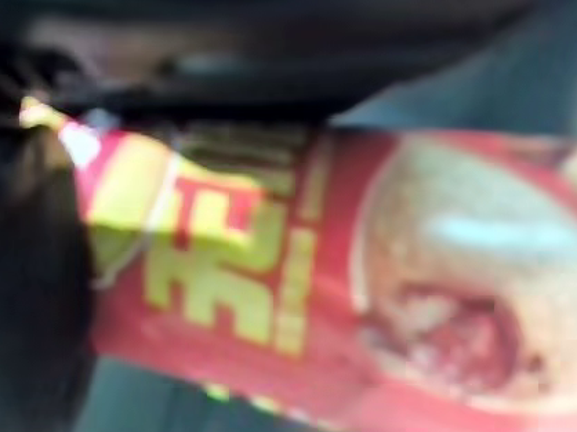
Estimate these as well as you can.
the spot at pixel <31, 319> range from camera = 74 millimeters
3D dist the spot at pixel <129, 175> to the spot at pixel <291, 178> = 34 millimeters
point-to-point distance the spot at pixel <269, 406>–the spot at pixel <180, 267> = 36 millimeters
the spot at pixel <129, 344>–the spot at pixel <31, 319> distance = 21 millimeters
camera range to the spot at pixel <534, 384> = 79 millimeters
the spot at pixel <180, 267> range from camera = 83 millimeters
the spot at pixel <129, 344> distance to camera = 87 millimeters
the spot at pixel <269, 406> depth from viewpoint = 90 millimeters
